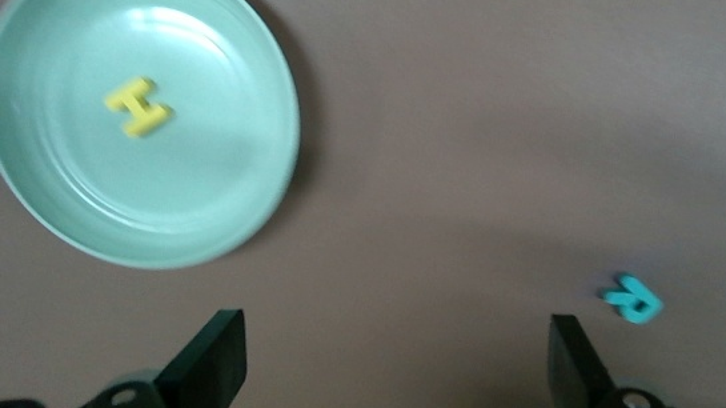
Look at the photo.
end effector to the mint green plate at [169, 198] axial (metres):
0.186
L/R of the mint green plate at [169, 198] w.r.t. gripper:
left
